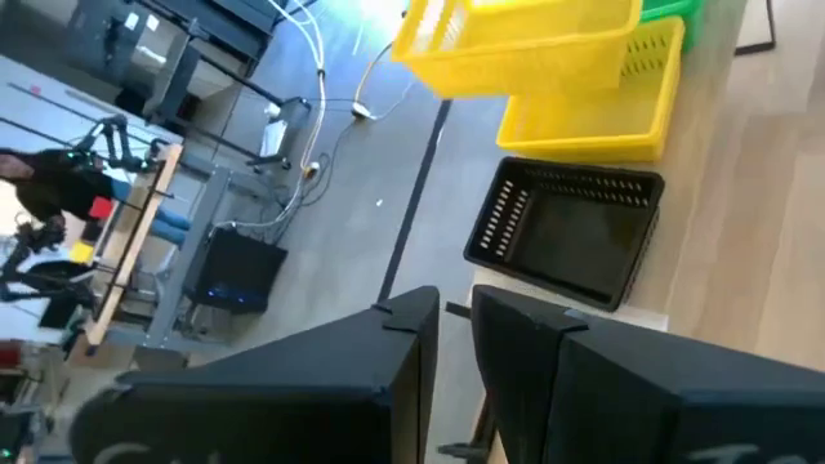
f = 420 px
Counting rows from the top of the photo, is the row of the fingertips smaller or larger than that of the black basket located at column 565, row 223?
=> larger
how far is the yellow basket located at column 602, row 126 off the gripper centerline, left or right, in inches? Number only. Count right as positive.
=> 7.0
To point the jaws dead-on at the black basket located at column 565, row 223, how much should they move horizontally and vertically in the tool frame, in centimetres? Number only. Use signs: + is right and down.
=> 13.9, 7.7
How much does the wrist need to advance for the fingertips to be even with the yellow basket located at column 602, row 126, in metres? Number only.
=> 0.339
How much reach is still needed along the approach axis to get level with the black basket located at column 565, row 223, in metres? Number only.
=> 0.302
